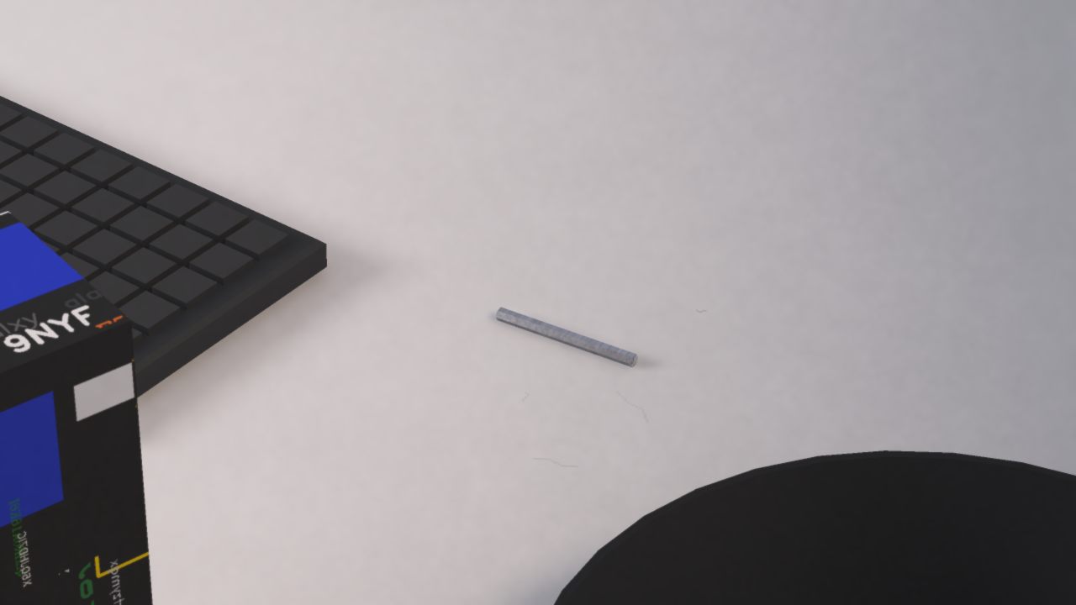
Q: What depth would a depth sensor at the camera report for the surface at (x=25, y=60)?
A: 107.9 cm
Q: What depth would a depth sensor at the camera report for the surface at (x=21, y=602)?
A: 67.6 cm
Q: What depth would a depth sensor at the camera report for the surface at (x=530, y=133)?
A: 104.5 cm
